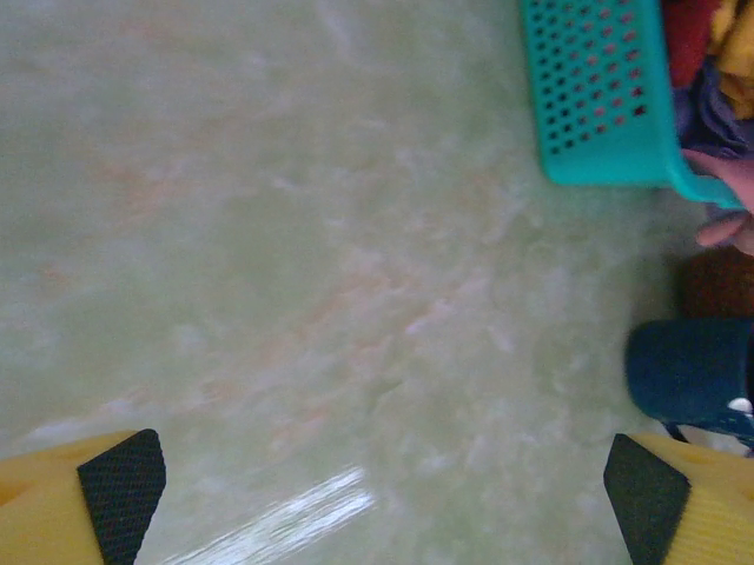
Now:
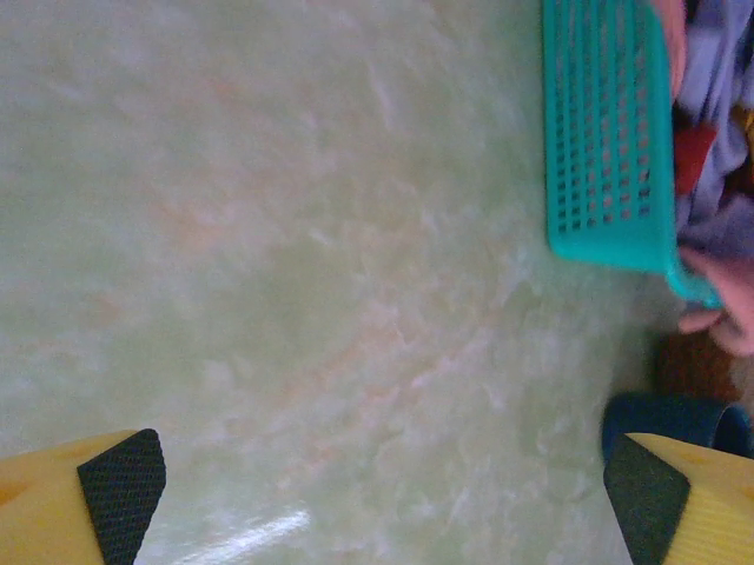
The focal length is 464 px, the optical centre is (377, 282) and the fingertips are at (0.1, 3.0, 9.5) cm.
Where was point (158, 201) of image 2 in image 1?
[95, 161]
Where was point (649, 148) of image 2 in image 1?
[637, 41]
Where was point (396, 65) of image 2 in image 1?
out of view
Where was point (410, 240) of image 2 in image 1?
[386, 180]
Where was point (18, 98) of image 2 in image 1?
out of view
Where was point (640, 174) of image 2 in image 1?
[630, 72]
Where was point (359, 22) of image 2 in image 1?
out of view
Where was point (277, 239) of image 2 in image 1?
[235, 191]
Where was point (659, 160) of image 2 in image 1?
[648, 50]
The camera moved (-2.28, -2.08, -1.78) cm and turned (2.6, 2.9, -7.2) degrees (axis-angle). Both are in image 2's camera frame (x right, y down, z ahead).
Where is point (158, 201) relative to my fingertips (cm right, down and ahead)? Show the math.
In image 1: (95, 161)
Lens distortion: small
With the camera's turn undone = (95, 161) rotated by (-2.6, -2.9, 7.2) degrees = (82, 143)
Parallax in x = 82 - 158 = -76 px
Pixels from centre = 82 - 377 = -295 px
Depth = (focal length · move right - pixels from centre · move ahead) / parallax = (464 · (-2.28) - (-295) · (-1.78)) / (-76) = (-1057.92 - 525.1) / (-76) = -1583.02 / (-76) = 20.8 cm
Right of the camera = (x - centre x) · depth / focal length = (158 - 377) · 20.8 / 464 = -9.8 cm
Down from the camera = (y - centre y) · depth / focal length = (201 - 282) · 20.8 / 464 = -3.6 cm
From the fingertips = (right, down, depth) - fingertips = (-9.8, -3.6, 20.8) - (0.1, 3.0, 9.5) = (-9.9, -6.6, 11.3) cm
Is that point where the fingertips would close? no
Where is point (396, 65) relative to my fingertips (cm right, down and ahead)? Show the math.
In image 1: out of view, so can't triangulate
Depth by eye ≈ 28.9 cm
Right of the camera = (x - centre x) · depth / focal length = (396 - 377) · 28.9 / 464 = 1.2 cm
Down from the camera = (y - centre y) · depth / focal length = (65 - 282) · 28.9 / 464 = -13.5 cm
From the fingertips = (right, down, depth) - fingertips = (1.2, -13.5, 28.9) - (0.1, 3.0, 9.5) = (1.1, -16.5, 19.4) cm
Is that point where the fingertips would close? no
